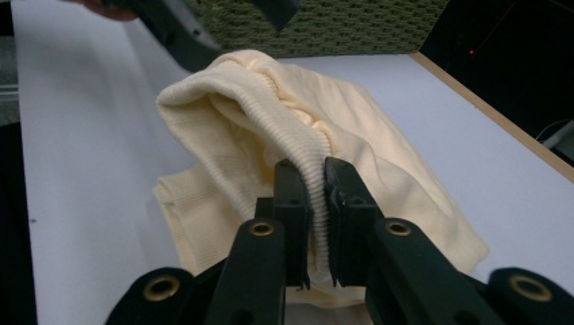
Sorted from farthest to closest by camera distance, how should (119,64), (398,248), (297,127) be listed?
(119,64) → (297,127) → (398,248)

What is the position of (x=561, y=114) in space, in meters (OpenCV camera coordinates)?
(1.261, -0.221, 1.343)

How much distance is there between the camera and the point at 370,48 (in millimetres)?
429

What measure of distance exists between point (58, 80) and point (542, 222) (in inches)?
17.92

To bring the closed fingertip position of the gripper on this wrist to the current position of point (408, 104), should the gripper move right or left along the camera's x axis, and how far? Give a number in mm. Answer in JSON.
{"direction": "right", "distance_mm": 144}

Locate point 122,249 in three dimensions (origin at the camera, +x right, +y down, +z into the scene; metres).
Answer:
(-0.093, 0.050, 0.166)

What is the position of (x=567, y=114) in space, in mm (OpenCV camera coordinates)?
(1272, -217, 1324)

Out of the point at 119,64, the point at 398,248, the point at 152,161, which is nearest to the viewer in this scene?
the point at 398,248

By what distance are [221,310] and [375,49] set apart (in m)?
0.457

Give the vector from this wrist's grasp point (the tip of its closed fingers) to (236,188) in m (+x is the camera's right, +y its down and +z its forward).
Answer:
(-0.030, 0.005, 0.014)

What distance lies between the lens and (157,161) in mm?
212

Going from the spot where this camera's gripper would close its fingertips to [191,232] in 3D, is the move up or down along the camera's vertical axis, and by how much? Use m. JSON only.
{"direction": "down", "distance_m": 0.033}

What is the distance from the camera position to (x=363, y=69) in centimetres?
40.2

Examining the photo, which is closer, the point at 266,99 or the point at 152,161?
the point at 266,99

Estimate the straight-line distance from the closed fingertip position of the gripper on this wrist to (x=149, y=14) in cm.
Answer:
10.4

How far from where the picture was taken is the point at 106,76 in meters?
0.258

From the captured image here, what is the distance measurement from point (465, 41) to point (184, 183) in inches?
77.31

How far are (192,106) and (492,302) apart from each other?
125 millimetres

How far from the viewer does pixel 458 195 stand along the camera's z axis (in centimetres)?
27.6

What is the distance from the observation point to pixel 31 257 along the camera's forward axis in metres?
0.156

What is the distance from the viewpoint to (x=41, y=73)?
0.239 m

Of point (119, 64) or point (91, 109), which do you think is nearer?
point (91, 109)

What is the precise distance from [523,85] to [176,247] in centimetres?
184.3

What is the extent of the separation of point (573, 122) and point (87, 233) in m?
1.789

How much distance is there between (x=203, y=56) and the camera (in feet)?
0.420

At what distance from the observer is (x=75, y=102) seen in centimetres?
22.9

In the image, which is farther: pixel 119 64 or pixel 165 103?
pixel 119 64
